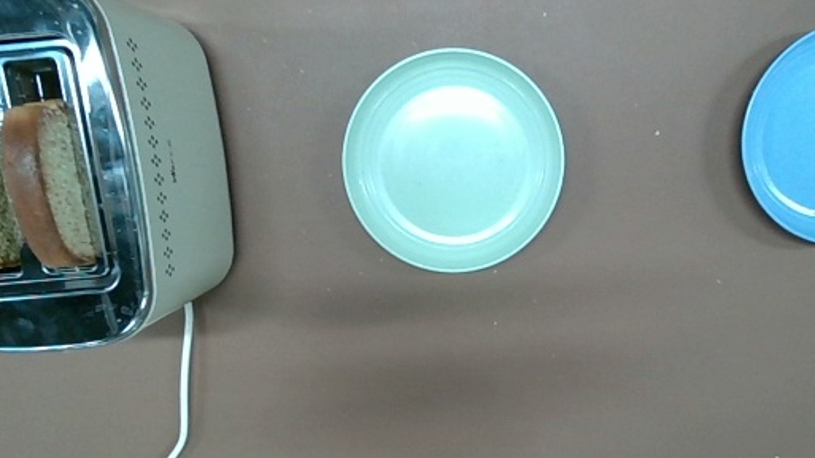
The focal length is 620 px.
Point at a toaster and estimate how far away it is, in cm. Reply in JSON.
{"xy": [23, 37], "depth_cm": 38.6}
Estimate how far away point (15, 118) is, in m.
0.360
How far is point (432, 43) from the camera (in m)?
0.559
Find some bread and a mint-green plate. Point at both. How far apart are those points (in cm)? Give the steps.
Bread: pixel (45, 161), depth ≈ 36.4 cm
Mint-green plate: pixel (453, 151), depth ≈ 56.9 cm
Difference across the image ≈ 24.9 cm
Depth difference = 56.9 − 36.4 = 20.5 cm
Total distance = √(difference across the image² + depth difference²) = √(24.9² + 20.5²) = 32.3 cm
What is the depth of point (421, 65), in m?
0.544
